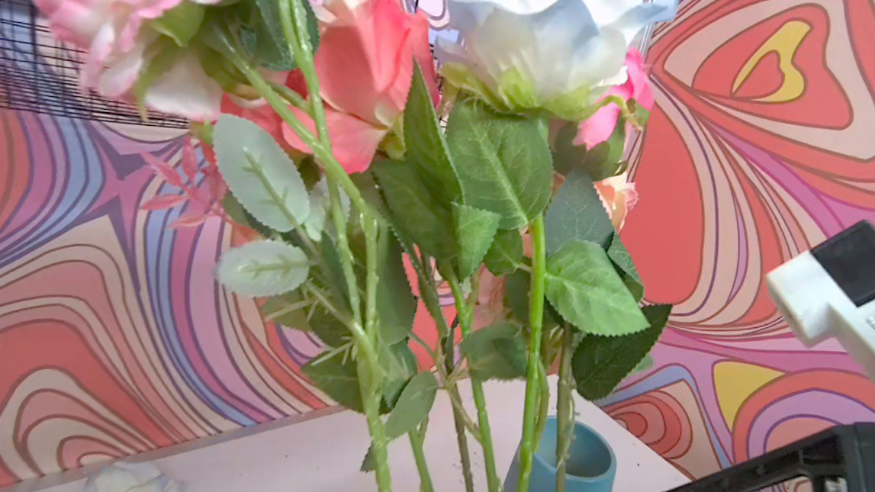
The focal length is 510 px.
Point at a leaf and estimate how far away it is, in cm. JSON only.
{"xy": [591, 298], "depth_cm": 20.1}
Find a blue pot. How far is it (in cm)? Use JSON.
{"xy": [591, 458], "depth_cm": 41.5}
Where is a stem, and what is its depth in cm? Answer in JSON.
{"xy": [566, 355], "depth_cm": 22.5}
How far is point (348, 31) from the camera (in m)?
0.19
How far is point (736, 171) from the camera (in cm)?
71.9
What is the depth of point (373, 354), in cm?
20.3
